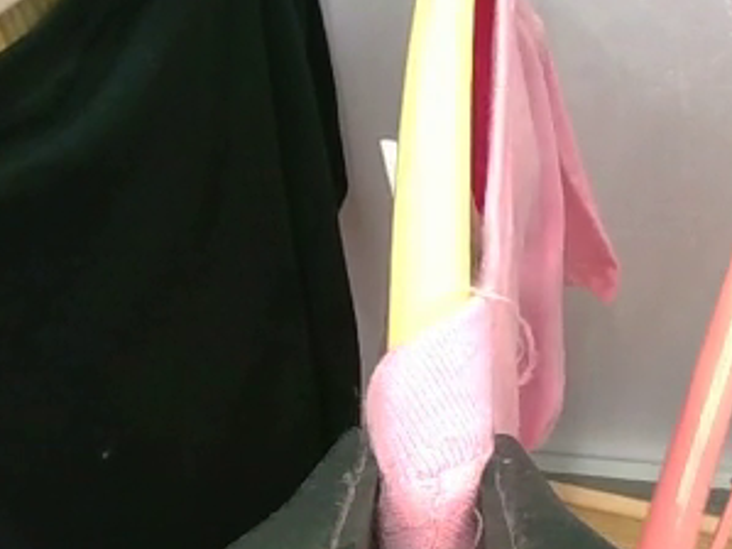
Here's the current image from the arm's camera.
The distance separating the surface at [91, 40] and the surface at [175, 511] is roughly 18.7 centimeters.
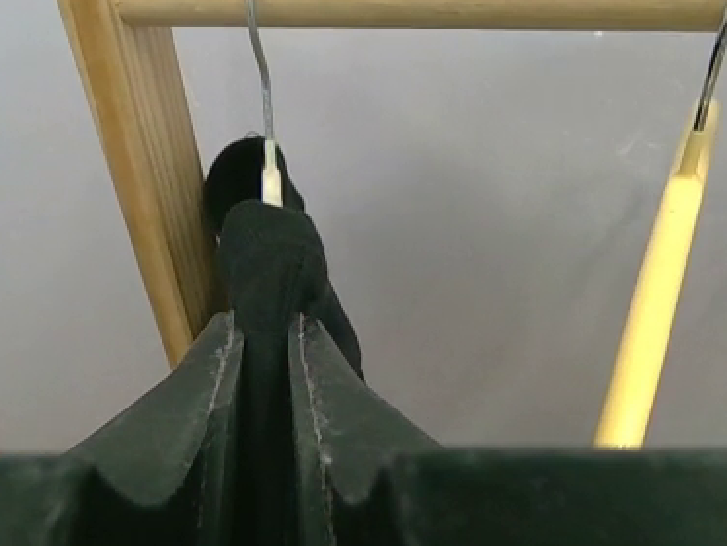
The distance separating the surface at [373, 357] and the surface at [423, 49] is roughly 26.9 centimeters.
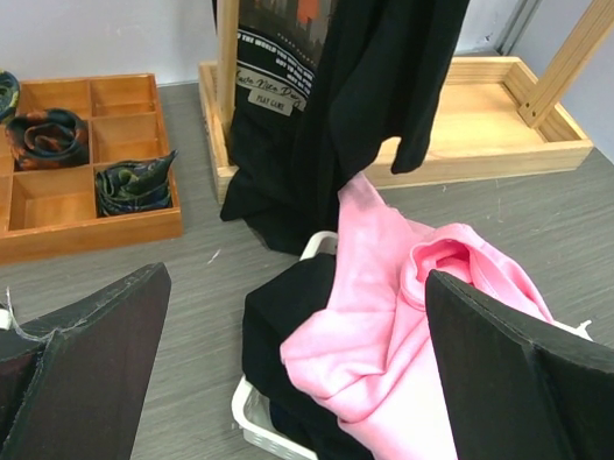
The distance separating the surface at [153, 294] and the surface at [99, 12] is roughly 61.4 centimeters.
